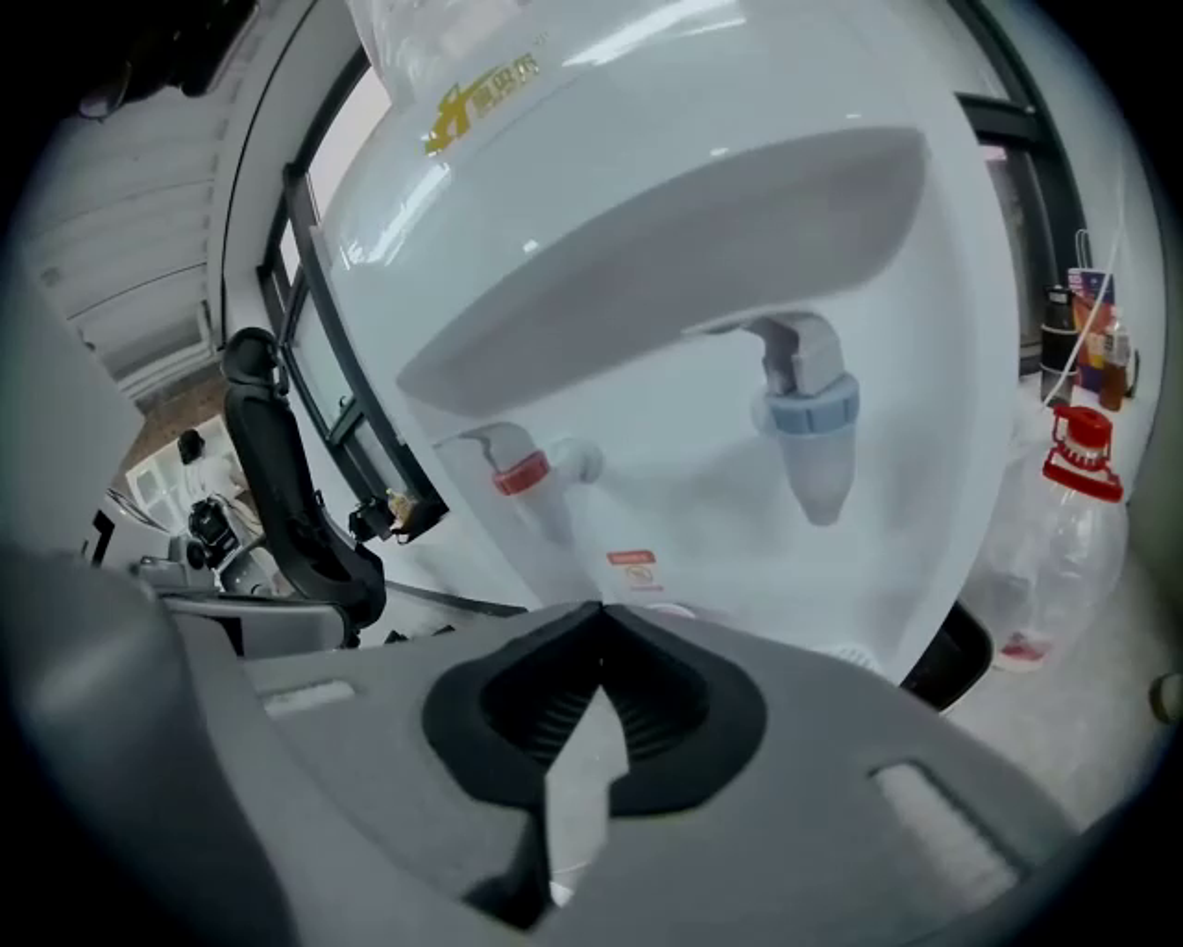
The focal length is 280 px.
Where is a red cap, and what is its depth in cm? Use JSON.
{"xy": [527, 472], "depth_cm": 11.1}
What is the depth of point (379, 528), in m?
1.290
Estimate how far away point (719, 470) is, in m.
0.131
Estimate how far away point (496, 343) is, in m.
0.121
